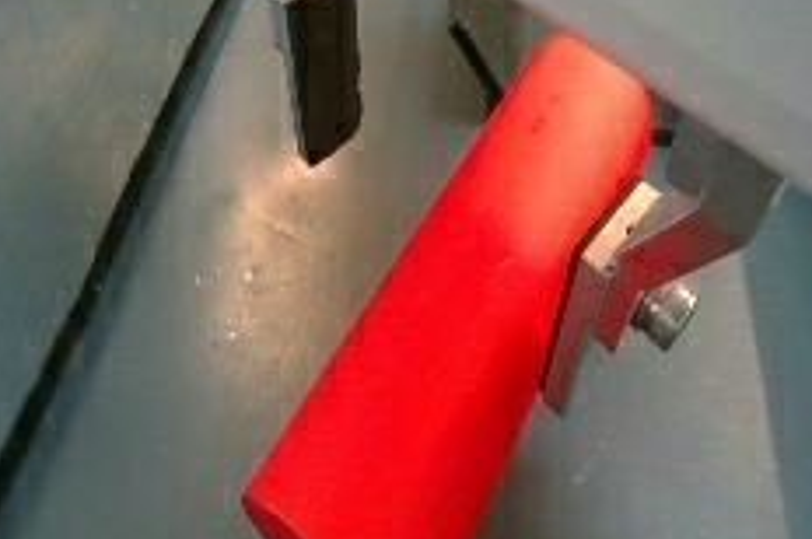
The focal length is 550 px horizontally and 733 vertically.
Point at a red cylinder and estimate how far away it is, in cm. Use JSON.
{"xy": [376, 491], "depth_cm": 11.4}
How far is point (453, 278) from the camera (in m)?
0.14
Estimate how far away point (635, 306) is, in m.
0.11
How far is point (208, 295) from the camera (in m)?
0.20
